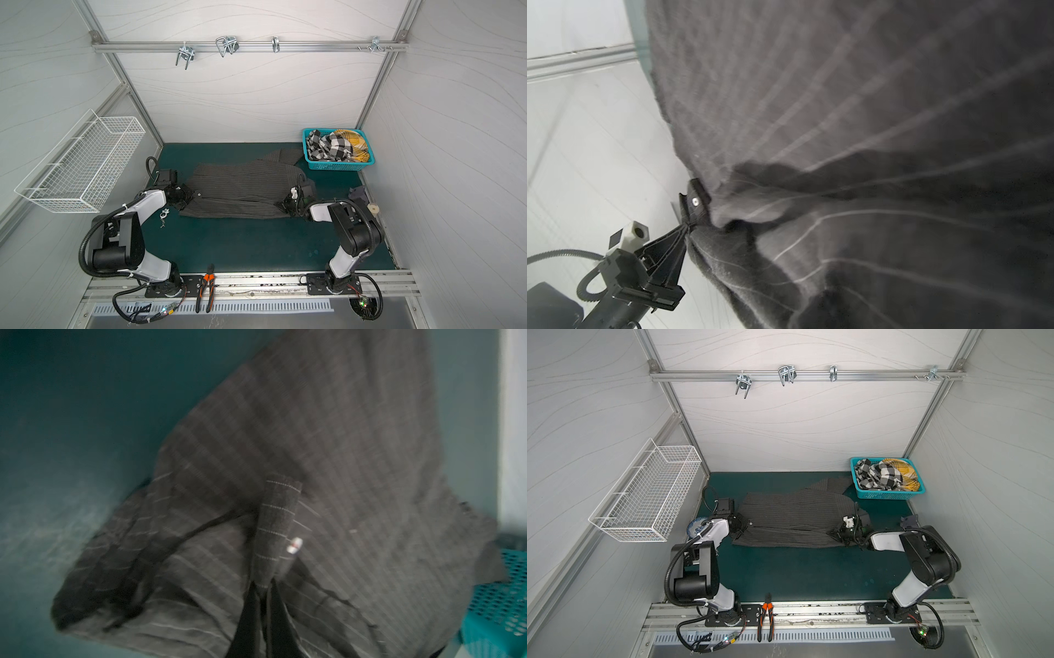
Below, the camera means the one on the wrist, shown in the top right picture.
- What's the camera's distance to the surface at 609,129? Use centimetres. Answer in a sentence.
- The surface at 609,129 has a depth from the camera of 71.3 centimetres.
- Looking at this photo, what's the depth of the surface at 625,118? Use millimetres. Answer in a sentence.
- Along the camera's viewing axis, the surface at 625,118 is 727 millimetres out.
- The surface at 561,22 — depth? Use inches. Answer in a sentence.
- The camera is separated from the surface at 561,22 by 22.8 inches.
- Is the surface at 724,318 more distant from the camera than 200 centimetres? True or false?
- False
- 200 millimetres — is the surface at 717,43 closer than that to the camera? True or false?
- True
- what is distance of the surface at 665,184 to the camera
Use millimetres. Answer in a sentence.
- Relative to the camera, the surface at 665,184 sits at a depth of 738 millimetres.
